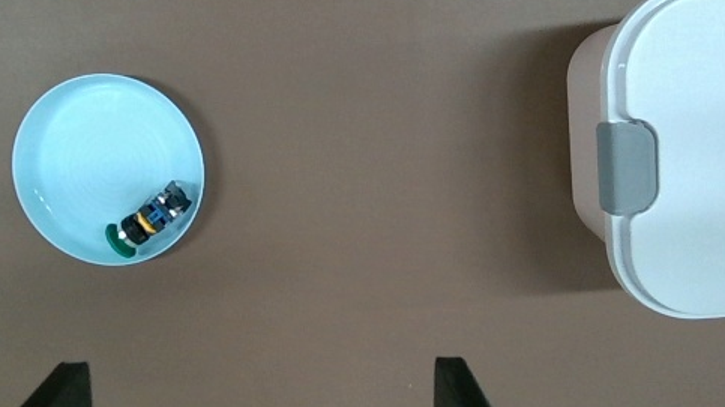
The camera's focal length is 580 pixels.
Could you check if the green cap located at x=153, y=223 is to the left or right of the white box located at x=698, y=161 in this image? Answer: left
Should the gripper move down or up in the image if it needs to back off from the white box located at x=698, y=161? Answer: down
Up or down in the image: which way must the green cap located at x=153, y=223 move to reach the white box located at x=698, y=161? Answer: up
